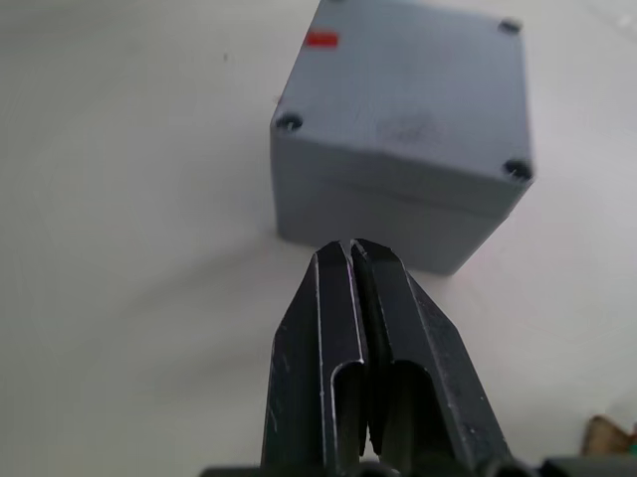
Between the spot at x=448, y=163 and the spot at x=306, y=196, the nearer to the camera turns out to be the spot at x=448, y=163.
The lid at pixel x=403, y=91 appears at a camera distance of 0.114 m.
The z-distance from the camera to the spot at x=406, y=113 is 0.109 m.
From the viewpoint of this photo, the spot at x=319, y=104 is 0.108 m away.
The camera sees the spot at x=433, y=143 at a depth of 0.105 m.
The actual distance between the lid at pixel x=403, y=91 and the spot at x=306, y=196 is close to 0.043 m.
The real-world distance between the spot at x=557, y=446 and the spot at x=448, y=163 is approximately 0.101 m.
